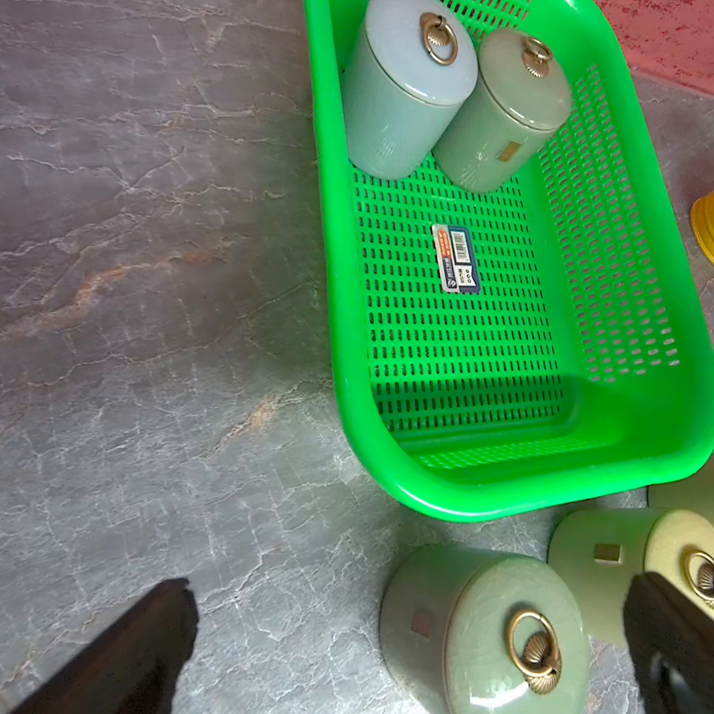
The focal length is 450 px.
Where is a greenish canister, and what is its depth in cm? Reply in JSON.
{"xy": [484, 642], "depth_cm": 19.4}
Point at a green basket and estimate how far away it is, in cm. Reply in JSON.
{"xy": [524, 397], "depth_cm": 35.1}
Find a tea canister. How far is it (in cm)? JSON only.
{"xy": [412, 67], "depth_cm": 27.0}
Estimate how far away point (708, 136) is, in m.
0.61
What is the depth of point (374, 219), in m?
0.34
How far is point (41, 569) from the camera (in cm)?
20.9
